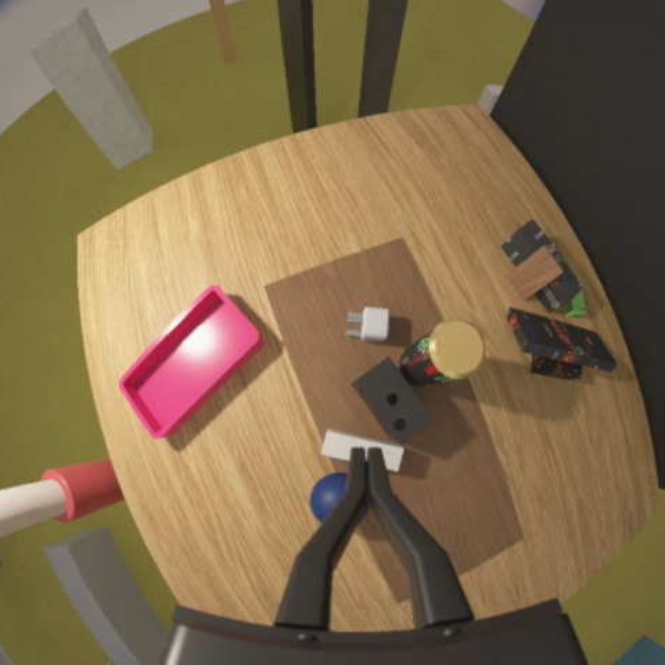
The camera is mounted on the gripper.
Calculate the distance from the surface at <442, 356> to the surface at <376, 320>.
123 millimeters

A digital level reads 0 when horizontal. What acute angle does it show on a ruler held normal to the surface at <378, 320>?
90°

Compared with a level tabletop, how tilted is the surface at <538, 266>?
67°

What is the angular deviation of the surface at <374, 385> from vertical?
90°

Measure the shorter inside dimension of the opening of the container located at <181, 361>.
82 millimeters

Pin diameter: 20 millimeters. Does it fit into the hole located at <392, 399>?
no

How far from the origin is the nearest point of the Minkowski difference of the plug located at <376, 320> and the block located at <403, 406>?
24 millimeters

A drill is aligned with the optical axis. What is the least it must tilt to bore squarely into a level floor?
12°

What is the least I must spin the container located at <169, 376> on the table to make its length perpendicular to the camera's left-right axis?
47°

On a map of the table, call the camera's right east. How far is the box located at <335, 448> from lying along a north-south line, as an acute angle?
74°

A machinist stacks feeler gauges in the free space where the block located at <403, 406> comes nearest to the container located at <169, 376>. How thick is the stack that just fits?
118 millimeters

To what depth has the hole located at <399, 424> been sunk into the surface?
11 millimeters

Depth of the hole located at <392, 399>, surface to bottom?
23 millimeters

